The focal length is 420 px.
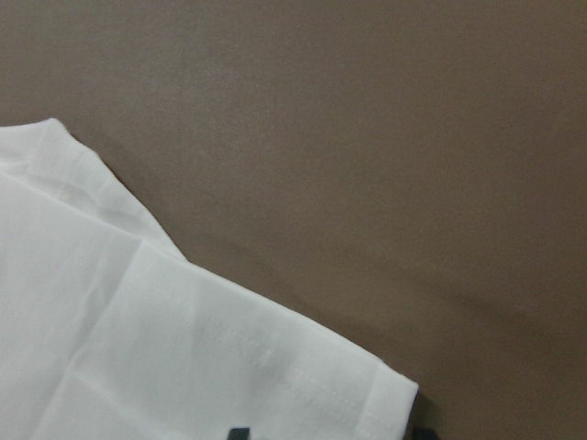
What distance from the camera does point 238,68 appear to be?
0.657ft

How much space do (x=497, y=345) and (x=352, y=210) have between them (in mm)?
73

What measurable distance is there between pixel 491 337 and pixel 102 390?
0.513 ft

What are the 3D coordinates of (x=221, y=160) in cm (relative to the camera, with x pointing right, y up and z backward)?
(-3.3, 2.6, -19.2)

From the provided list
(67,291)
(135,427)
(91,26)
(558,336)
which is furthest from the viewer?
(91,26)

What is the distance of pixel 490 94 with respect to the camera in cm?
17.2

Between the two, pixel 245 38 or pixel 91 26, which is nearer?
pixel 245 38

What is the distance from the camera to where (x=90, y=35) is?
0.223 meters

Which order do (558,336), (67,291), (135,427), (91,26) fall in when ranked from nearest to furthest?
(558,336) < (135,427) < (67,291) < (91,26)

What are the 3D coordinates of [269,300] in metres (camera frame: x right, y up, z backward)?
(-0.010, -0.033, -0.173)

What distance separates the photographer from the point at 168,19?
8.46 inches

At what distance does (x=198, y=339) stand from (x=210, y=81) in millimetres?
118

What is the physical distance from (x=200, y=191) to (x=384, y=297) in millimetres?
92

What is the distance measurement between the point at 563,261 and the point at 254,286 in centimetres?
11.7

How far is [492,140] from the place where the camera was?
168mm

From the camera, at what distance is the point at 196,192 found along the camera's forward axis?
0.191 metres

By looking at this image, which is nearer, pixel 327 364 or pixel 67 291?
pixel 327 364

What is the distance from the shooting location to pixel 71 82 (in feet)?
0.719

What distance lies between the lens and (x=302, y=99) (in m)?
0.190

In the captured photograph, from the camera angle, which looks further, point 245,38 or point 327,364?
point 245,38

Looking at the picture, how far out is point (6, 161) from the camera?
21.3 centimetres

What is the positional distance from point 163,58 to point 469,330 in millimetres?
185

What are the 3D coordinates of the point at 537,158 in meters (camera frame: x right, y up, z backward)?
(0.094, 0.023, -0.163)
